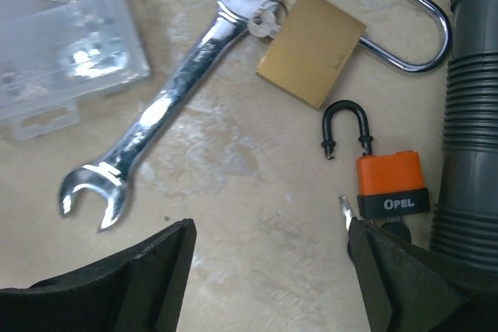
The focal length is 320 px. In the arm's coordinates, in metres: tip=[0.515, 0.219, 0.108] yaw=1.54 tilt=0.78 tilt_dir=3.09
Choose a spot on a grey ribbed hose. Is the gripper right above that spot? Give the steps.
Grey ribbed hose: pixel (489, 64)
Where the gripper would land: (269, 214)
Gap right in the image ≈ 0.136 m
Gap up in the image ≈ 0.096 m
Image right, in the arm's axes = (cos(yaw), sin(yaw)) = (cos(1.54), sin(1.54)) = (0.031, 1.000)
Image up, in the arm's axes = (-sin(yaw), cos(yaw)) = (-1.000, 0.031)
Move = gap right × image right + gap up × image up = 0.136 × (0.031, 1.000) + 0.096 × (-1.000, 0.031) = (-0.092, 0.139) m
New position = tip + move = (0.515, 0.219) + (-0.092, 0.139) = (0.423, 0.358) m
Length of the move = √((-0.092)² + 0.139²) = 0.167 m
Lined up (within 0.02 m)? 0.167 ≥ 0.02, so no
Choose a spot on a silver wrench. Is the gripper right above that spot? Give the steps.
Silver wrench: pixel (101, 176)
Where the gripper would land: (269, 214)
Gap right in the image ≈ -0.119 m
Gap up in the image ≈ 0.029 m
Image right, in the arm's axes = (cos(yaw), sin(yaw)) = (cos(1.54), sin(1.54)) = (0.031, 1.000)
Image up, in the arm's axes = (-sin(yaw), cos(yaw)) = (-1.000, 0.031)
Move = gap right × image right + gap up × image up = -0.119 × (0.031, 1.000) + 0.029 × (-1.000, 0.031) = (-0.033, -0.118) m
New position = tip + move = (0.515, 0.219) + (-0.033, -0.118) = (0.482, 0.101) m
Length of the move = √((-0.033)² + (-0.118)²) = 0.123 m
Lined up (within 0.02 m)? 0.123 ≥ 0.02, so no
